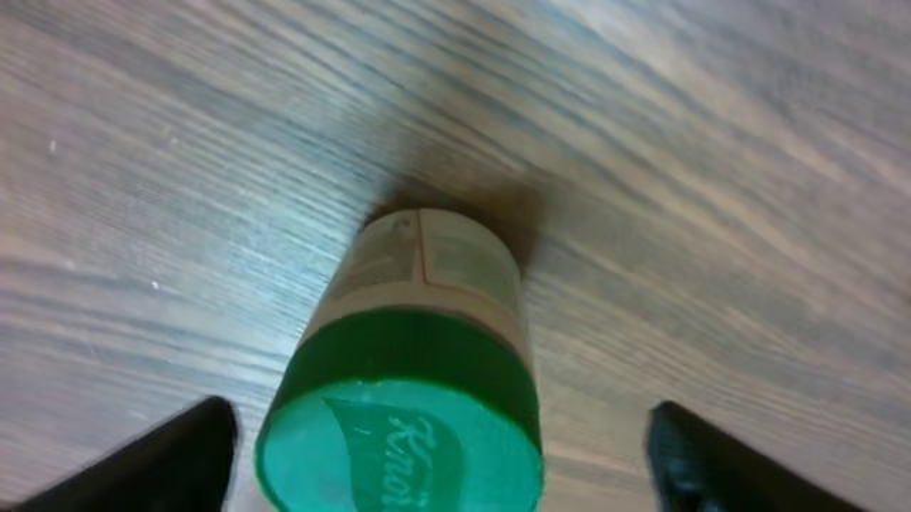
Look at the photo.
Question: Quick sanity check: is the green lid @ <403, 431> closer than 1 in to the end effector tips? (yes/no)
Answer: Yes

